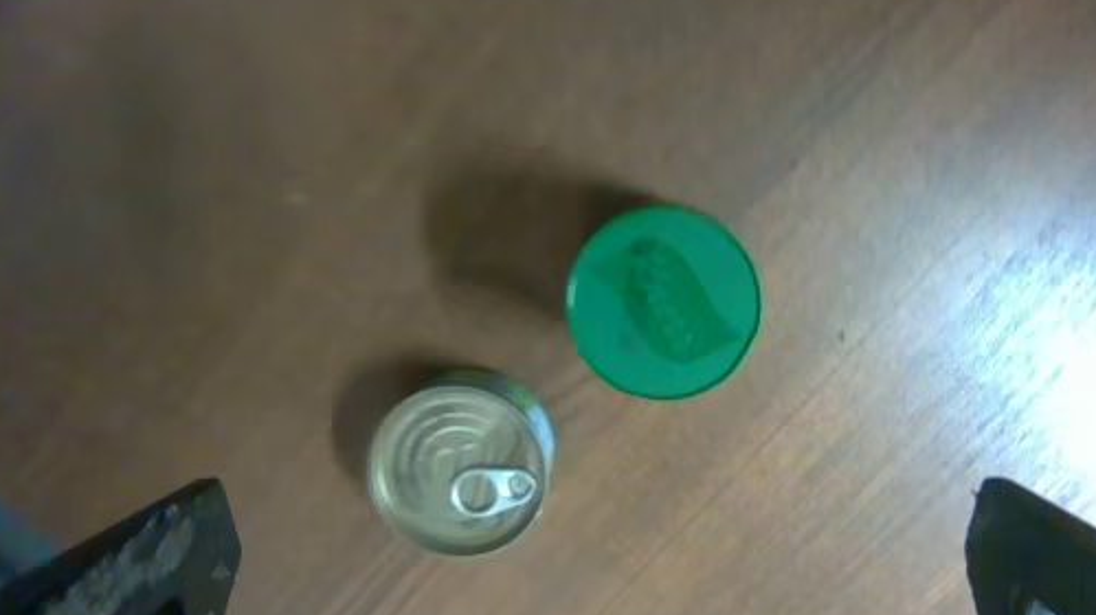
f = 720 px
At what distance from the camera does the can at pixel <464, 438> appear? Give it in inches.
11.7 inches
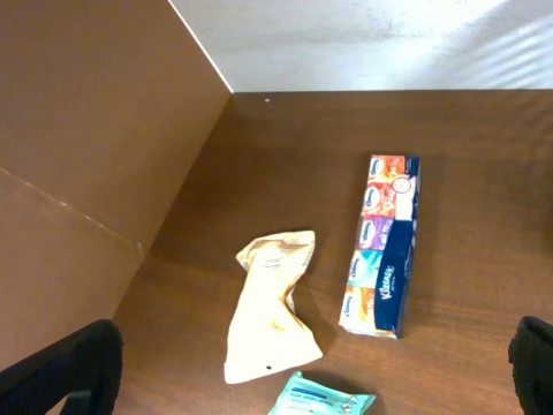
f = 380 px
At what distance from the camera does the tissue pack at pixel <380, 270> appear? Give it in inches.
19.4 inches
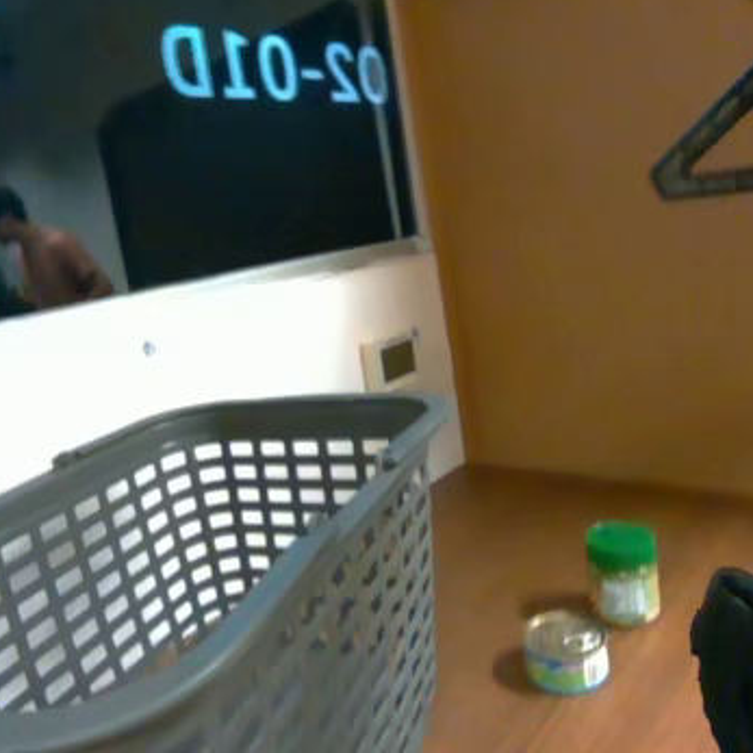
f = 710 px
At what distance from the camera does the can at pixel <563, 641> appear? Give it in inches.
25.1 inches
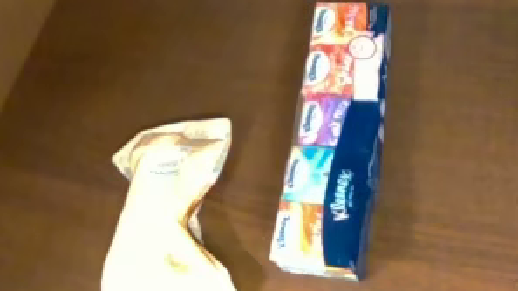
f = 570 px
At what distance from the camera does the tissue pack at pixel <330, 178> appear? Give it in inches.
19.4 inches
